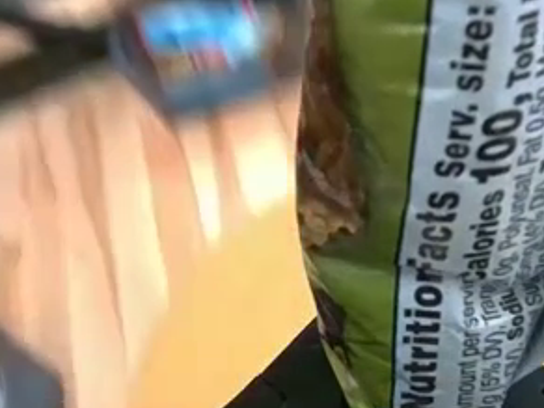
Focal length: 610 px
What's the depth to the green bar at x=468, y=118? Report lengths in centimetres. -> 5.2 cm
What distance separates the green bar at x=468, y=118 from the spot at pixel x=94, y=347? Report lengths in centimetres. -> 51.0 cm
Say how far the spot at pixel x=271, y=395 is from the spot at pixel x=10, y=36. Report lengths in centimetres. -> 81.6 cm
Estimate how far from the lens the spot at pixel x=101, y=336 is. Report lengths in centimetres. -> 52.1 cm
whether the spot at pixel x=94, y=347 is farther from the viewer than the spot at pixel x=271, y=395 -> yes
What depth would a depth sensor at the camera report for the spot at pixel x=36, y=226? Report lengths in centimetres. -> 61.4 cm
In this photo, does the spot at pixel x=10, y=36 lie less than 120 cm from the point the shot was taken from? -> yes
